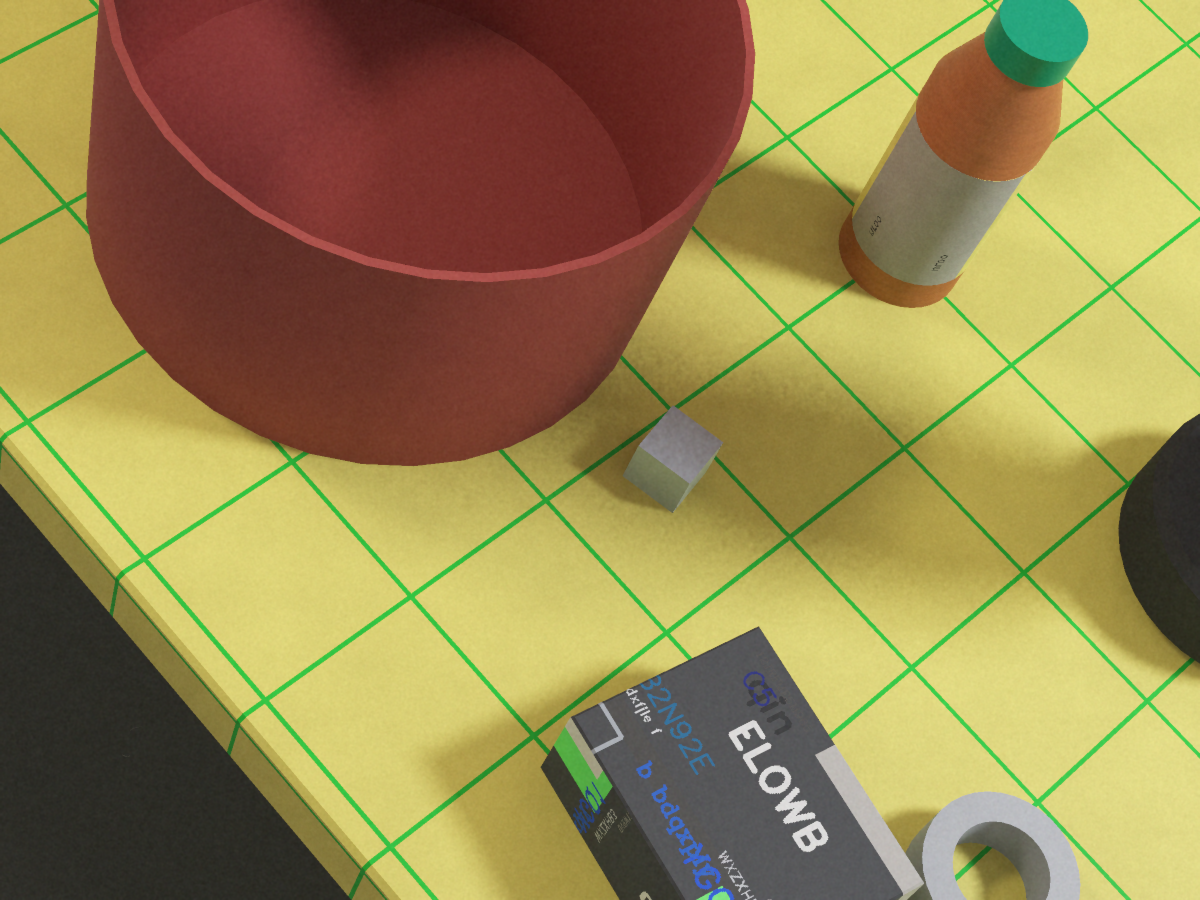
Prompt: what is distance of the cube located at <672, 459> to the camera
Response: 0.791 meters

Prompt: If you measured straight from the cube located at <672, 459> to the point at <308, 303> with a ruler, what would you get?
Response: 0.143 meters

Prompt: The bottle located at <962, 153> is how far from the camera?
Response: 0.797 meters

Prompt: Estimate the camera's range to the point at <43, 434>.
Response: 0.763 meters

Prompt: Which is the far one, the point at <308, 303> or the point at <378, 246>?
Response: The point at <378, 246>

